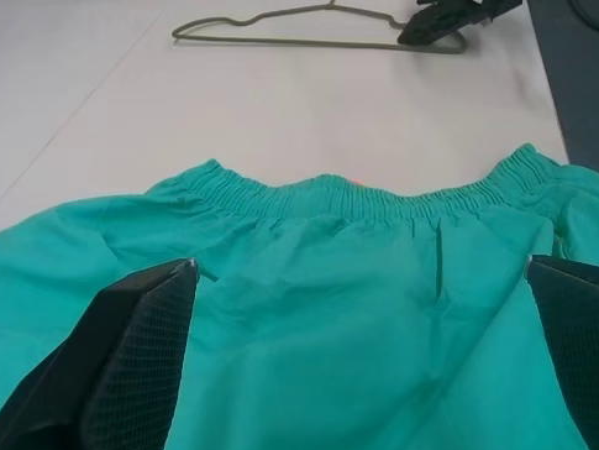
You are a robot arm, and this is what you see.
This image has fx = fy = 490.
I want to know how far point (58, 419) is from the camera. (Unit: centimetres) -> roughly 5.9 centimetres
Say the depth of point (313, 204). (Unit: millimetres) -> roughly 276 millimetres
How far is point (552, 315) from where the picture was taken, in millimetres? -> roughly 92 millimetres
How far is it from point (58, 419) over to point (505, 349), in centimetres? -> roughly 19.0 centimetres
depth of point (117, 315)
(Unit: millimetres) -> roughly 74 millimetres
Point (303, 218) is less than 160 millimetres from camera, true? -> no
